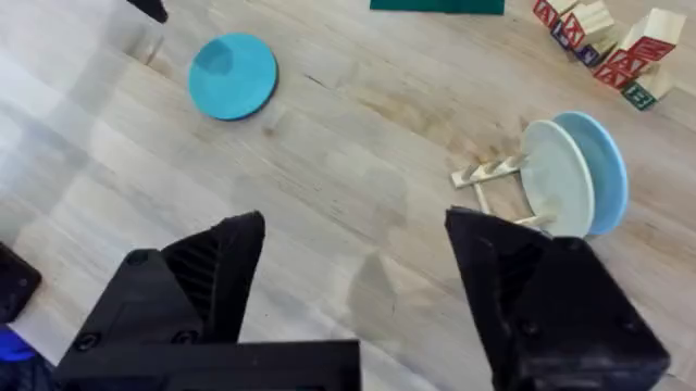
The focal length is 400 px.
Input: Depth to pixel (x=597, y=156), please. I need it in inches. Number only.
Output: 13.1
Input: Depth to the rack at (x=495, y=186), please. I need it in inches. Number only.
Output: 17.1
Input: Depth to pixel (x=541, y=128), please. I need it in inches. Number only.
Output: 14.0
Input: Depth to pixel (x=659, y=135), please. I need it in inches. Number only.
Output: 16.6
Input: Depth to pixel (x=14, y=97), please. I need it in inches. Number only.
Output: 21.3
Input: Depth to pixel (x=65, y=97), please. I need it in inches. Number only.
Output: 20.9
